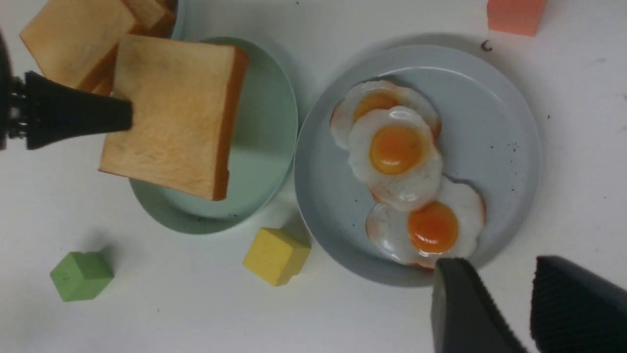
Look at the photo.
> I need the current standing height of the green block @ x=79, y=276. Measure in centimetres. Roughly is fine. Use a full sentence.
The green block @ x=79, y=276 rises 4cm from the tabletop.
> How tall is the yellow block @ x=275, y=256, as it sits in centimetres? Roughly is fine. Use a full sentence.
In this pose, the height of the yellow block @ x=275, y=256 is 4cm.
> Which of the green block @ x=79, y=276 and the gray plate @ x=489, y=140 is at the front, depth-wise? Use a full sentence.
When the green block @ x=79, y=276 and the gray plate @ x=489, y=140 are compared by distance to the camera, the closer is the gray plate.
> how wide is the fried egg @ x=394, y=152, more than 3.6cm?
Yes.
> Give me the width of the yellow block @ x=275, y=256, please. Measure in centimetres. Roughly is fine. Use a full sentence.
Width-wise, the yellow block @ x=275, y=256 comes in at 5cm.
